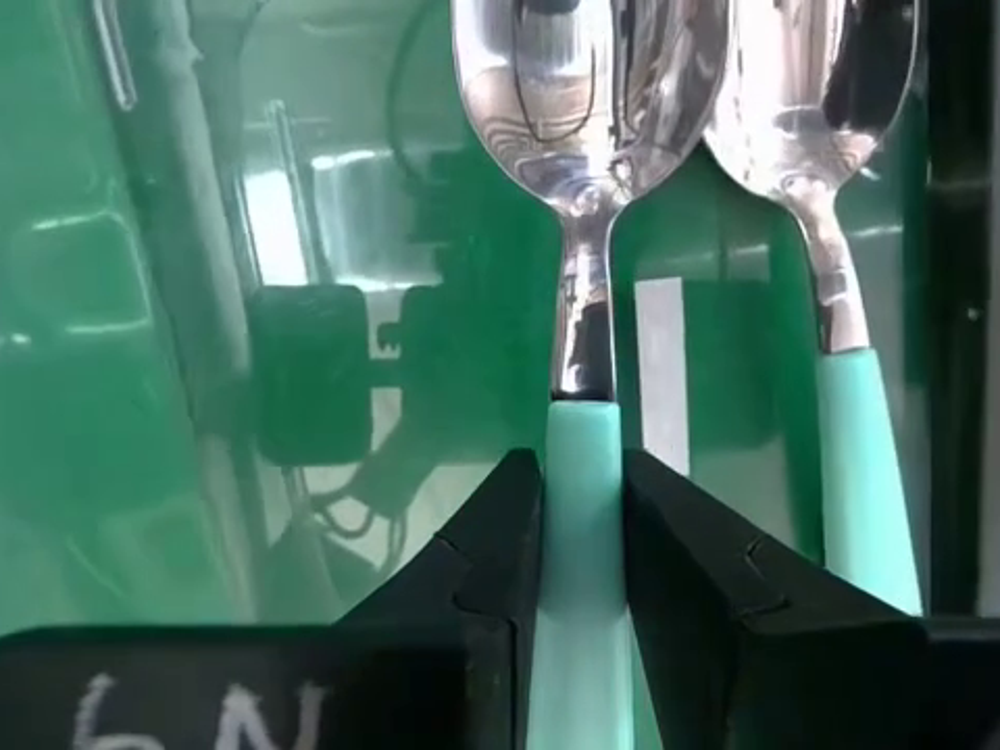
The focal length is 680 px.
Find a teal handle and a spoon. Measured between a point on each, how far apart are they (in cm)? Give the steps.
Teal handle: pixel (867, 523), depth ≈ 12.4 cm
Spoon: pixel (819, 61), depth ≈ 11.1 cm
Difference in the image plane ≈ 8.1 cm
Depth difference = 12.4 - 11.1 = 1.3 cm
Distance = √(difference in the image plane² + depth difference²) = √(8.1² + 1.3²) = 8.2 cm
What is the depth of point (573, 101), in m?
0.106
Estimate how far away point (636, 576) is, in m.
0.091
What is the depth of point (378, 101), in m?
0.130
